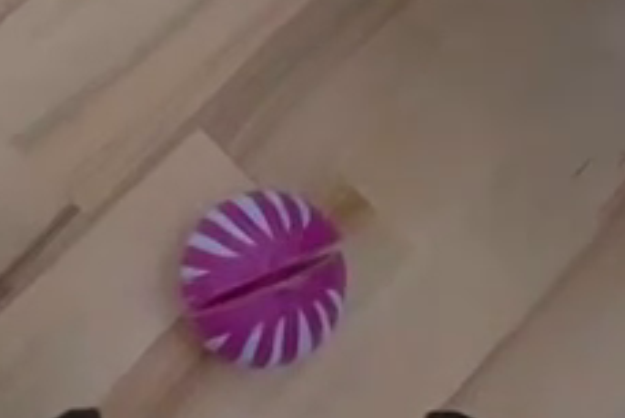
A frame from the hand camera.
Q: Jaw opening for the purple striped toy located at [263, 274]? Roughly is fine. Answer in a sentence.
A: The purple striped toy located at [263, 274] measures 52mm across.
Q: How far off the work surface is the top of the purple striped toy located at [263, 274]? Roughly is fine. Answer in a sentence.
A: The top of the purple striped toy located at [263, 274] is 41mm above the work surface.
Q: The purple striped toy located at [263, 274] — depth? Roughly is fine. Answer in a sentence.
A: The distance from the camera to the purple striped toy located at [263, 274] comes out to 275mm.
